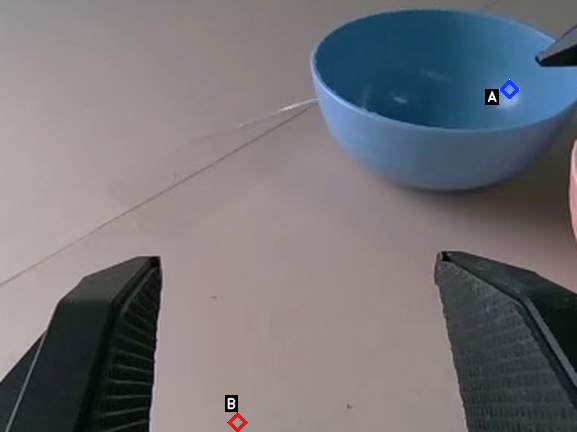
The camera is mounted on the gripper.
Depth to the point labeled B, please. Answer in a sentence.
The distance from the camera to the point labeled B comes out to 24.2 cm.
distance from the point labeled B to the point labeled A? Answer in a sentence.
The 3D distance between the point labeled B and the point labeled A comes to 24.3 cm.
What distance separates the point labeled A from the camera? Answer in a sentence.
The camera is separated from the point labeled A by 37.6 cm.
